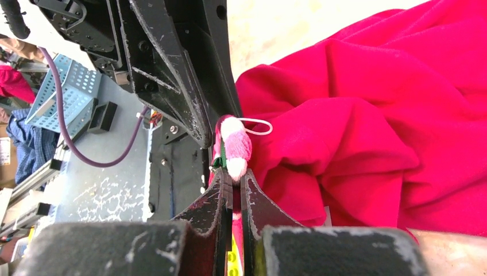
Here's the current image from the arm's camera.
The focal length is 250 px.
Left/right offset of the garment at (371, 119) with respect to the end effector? right: 90mm
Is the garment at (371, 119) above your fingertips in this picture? yes
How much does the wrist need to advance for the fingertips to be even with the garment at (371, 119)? 37mm
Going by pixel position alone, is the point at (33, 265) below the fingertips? yes
